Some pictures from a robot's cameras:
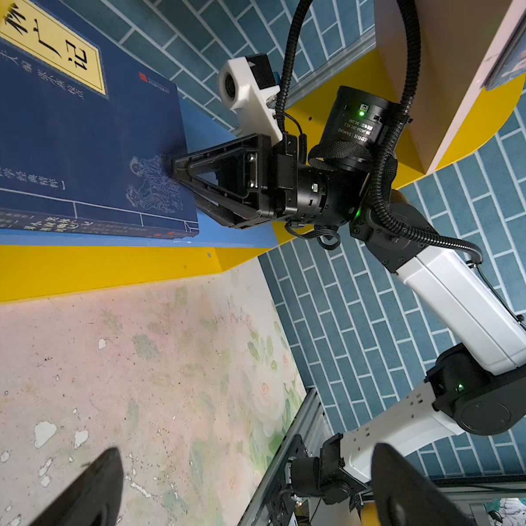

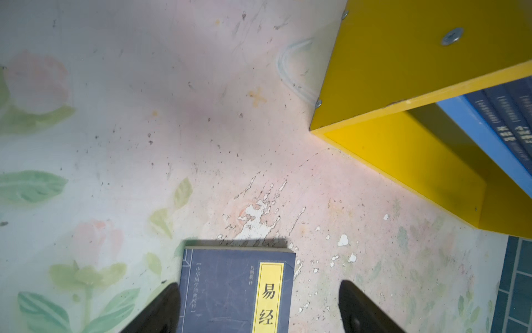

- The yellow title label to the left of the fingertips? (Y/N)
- N
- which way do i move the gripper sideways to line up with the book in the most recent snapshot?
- left
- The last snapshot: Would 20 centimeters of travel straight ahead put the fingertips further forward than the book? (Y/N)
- Y
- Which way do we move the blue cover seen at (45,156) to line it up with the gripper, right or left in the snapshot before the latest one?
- right
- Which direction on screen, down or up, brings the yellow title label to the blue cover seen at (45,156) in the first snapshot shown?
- down
